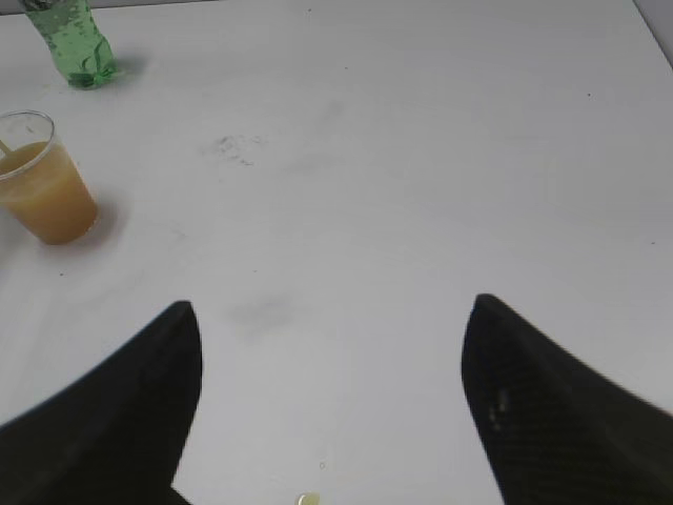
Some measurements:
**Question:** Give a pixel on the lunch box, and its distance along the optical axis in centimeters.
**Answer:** This photo doesn't show any lunch box.

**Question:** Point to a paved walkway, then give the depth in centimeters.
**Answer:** I don't see the paved walkway anywhere in the frame.

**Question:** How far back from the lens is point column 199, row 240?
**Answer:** 42.3 cm

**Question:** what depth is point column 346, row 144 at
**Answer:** 47.8 cm

